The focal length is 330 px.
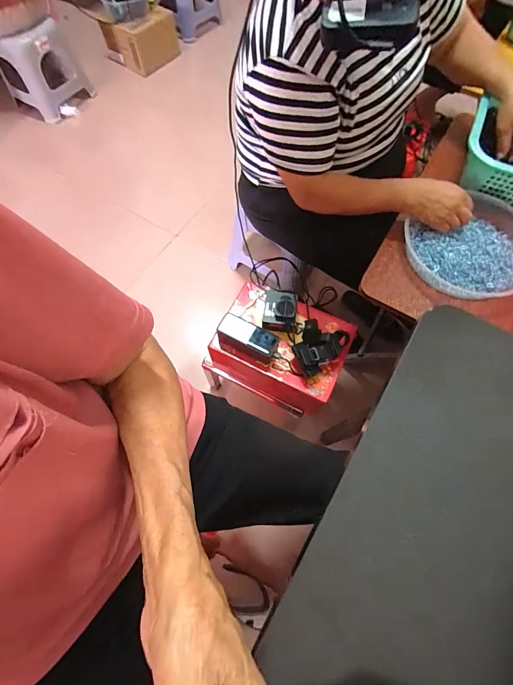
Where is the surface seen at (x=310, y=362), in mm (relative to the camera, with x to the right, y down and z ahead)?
(107, 38, 661)

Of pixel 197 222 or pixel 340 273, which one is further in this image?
pixel 197 222

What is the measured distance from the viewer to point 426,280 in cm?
59.0

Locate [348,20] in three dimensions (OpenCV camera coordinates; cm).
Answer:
(10.2, -35.5, 35.9)

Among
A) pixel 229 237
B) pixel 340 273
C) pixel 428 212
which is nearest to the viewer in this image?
pixel 428 212

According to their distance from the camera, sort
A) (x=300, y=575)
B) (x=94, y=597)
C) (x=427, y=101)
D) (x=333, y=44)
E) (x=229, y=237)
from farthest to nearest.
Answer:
(x=427, y=101)
(x=229, y=237)
(x=333, y=44)
(x=94, y=597)
(x=300, y=575)

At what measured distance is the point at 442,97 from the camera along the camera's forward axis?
56.40 inches

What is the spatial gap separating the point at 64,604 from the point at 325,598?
0.231 meters

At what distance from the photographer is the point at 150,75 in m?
1.963

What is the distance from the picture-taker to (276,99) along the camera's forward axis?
0.530m

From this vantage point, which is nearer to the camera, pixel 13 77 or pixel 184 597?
pixel 184 597

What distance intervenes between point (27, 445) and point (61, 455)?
0.100ft

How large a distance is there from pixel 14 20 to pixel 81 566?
2233mm

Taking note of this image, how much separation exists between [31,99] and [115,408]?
2.167 metres

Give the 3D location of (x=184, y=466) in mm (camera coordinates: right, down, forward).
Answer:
(-58, 99, 264)

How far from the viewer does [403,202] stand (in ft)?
1.860

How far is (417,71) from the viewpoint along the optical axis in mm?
579

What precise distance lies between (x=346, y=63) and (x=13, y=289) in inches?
21.95

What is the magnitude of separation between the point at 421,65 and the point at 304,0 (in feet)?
0.855

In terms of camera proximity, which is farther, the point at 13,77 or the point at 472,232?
the point at 13,77

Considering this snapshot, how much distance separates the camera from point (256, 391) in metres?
0.844

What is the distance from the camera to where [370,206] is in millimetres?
596

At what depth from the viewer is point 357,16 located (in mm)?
357
